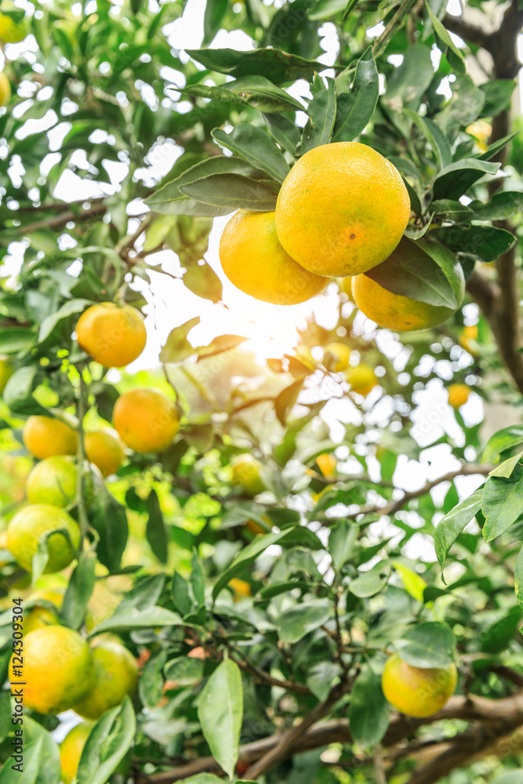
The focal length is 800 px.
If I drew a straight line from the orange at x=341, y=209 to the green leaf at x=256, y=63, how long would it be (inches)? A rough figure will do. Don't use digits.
five inches

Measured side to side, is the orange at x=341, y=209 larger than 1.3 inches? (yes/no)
yes

